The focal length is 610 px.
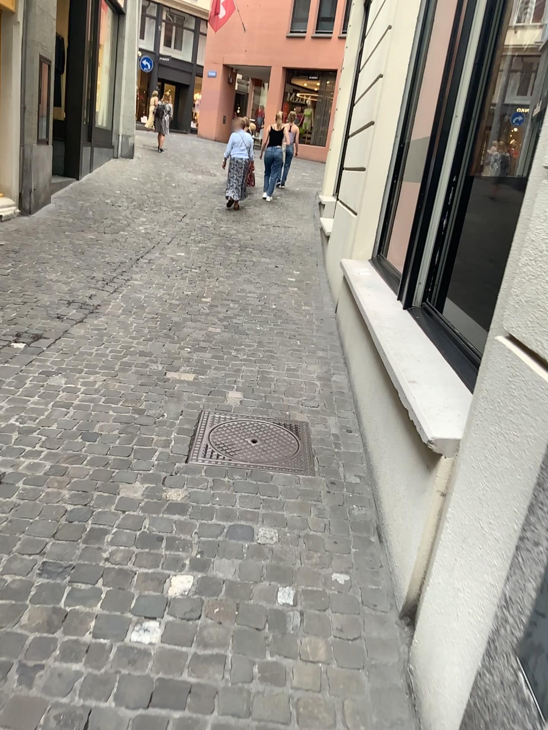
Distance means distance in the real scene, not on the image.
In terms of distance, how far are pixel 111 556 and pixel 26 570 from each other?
0.89 feet

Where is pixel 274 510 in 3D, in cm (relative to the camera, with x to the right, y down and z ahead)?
(0, 63, 248)

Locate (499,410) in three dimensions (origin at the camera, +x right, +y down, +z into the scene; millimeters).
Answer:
(527, 125, 1413)

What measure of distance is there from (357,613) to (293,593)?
213 millimetres

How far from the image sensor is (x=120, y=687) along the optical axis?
62.9 inches

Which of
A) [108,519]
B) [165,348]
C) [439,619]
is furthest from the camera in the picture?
[165,348]

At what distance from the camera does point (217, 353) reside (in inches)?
165

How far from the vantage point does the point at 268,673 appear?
1705mm

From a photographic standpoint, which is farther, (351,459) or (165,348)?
(165,348)

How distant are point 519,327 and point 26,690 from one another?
1548 mm

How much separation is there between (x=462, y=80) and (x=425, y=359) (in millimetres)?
1637

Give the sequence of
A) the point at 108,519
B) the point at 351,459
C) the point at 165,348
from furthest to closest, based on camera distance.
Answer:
the point at 165,348
the point at 351,459
the point at 108,519

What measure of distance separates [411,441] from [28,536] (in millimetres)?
1419

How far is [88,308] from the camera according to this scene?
4.75m

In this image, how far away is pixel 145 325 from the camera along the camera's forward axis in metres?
4.56

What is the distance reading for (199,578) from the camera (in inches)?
79.9

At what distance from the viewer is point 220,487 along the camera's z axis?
260 centimetres

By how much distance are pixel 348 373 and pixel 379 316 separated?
2.72ft

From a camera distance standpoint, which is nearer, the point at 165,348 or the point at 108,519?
the point at 108,519

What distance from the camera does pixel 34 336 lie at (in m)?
4.08

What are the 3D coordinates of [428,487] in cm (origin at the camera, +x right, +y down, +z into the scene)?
(51, 43, 201)

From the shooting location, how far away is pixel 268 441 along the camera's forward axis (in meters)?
3.06

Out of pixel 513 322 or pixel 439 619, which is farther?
pixel 439 619
